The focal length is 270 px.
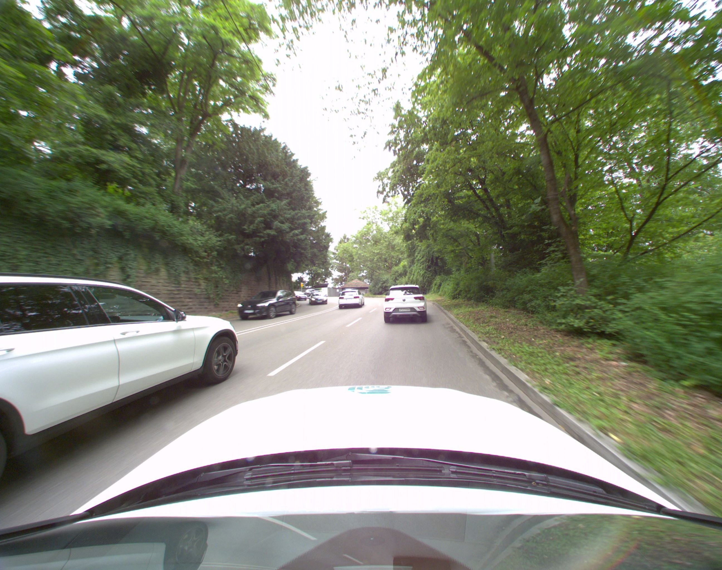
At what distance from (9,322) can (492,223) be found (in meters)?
16.2

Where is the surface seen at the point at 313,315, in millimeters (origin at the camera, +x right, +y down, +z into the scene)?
(-3095, 1883, 16005)

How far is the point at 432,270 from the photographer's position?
29.4 m

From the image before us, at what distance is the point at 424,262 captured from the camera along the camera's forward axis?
29672mm

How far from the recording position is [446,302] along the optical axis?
17917 mm

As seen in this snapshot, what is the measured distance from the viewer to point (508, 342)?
6235mm

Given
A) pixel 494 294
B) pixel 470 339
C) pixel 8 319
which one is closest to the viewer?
pixel 8 319

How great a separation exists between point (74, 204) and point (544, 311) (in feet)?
48.6

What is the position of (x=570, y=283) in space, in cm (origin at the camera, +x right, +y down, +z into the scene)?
(436, 1, 577)

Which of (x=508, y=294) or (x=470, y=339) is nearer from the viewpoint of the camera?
(x=470, y=339)

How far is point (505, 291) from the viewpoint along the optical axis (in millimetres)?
12241

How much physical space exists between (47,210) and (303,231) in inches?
520

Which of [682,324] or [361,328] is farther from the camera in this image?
[361,328]

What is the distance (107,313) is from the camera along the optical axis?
2.90 meters

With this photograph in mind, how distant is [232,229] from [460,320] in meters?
14.5

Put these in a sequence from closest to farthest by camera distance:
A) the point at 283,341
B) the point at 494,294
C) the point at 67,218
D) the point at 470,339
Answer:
the point at 470,339
the point at 283,341
the point at 67,218
the point at 494,294

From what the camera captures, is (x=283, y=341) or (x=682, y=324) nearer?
(x=682, y=324)

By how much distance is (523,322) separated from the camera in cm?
778

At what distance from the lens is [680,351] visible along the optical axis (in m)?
3.02

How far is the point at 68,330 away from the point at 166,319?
1195 mm

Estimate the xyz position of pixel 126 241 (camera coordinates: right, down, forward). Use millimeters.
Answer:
(-9928, -1733, 11204)

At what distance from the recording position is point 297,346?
693 centimetres

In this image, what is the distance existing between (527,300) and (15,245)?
15758mm
